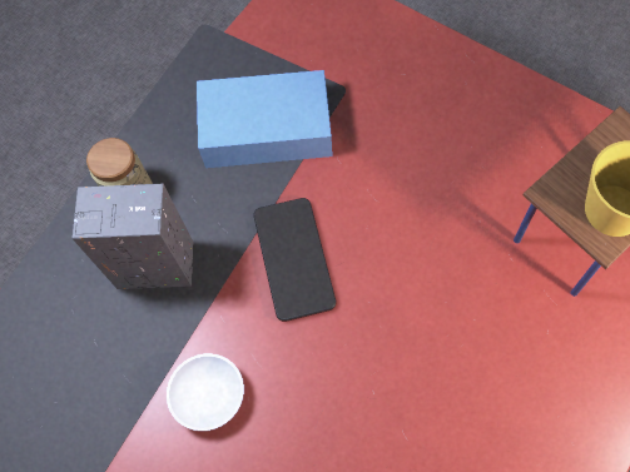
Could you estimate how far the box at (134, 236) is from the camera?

834 mm

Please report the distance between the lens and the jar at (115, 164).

942 mm

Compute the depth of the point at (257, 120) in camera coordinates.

1013 mm

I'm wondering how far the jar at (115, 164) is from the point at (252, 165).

189 mm

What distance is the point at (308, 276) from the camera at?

976 mm

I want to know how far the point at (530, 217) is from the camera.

911 mm

